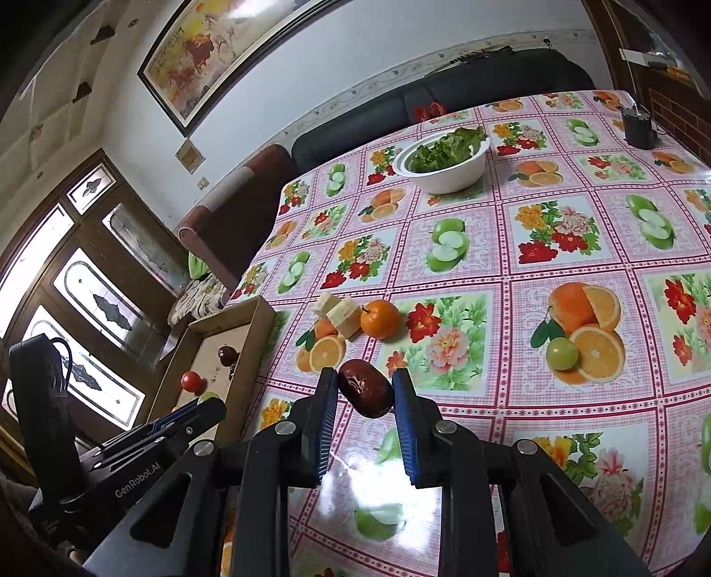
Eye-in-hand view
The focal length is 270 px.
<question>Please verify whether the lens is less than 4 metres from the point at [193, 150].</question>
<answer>Yes</answer>
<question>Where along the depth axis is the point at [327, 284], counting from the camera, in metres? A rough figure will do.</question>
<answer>Roughly 0.36 metres from the viewpoint.</answer>
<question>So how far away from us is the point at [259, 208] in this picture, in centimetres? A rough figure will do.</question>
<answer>Somewhere near 152 centimetres.</answer>
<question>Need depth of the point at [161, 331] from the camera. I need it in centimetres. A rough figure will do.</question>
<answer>Approximately 255 centimetres.</answer>
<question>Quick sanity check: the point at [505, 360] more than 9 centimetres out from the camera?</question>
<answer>Yes</answer>
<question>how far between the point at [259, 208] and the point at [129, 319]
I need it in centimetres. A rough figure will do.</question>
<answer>My estimate is 218 centimetres.</answer>
